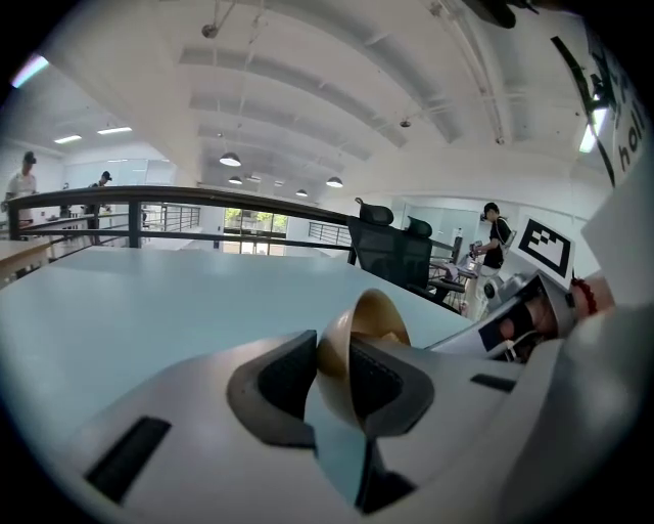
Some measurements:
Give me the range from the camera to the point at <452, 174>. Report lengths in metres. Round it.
It's roughly 2.89 m from the lens.
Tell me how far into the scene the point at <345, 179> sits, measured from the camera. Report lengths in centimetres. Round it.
It's roughly 576 cm from the lens.
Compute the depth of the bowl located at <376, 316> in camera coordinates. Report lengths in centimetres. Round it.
The camera is 14 cm from the bowl located at <376, 316>.
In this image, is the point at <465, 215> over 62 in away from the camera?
Yep.
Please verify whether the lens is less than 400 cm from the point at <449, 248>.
Yep.
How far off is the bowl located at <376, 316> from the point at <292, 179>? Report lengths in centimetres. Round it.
My estimate is 697 cm.
